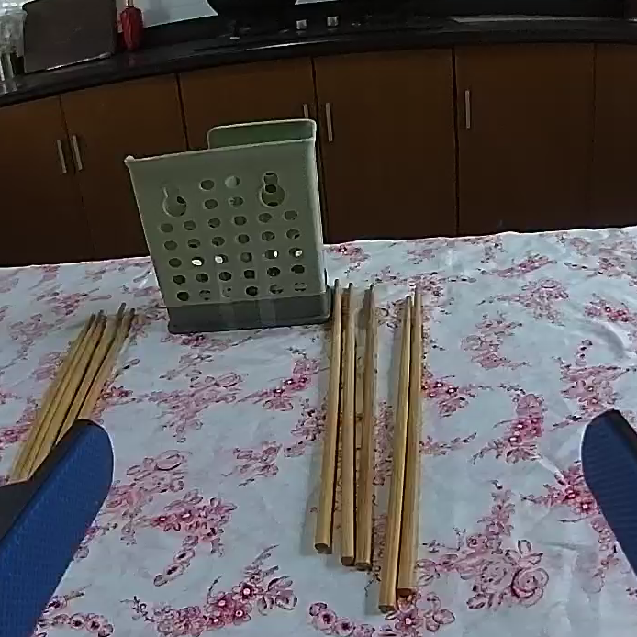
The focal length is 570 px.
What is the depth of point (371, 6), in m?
1.62
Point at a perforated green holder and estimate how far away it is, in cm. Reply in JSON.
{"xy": [229, 215], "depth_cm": 38.7}
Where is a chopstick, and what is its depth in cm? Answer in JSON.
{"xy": [331, 397], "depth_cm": 33.9}
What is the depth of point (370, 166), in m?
1.57
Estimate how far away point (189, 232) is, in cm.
39.2
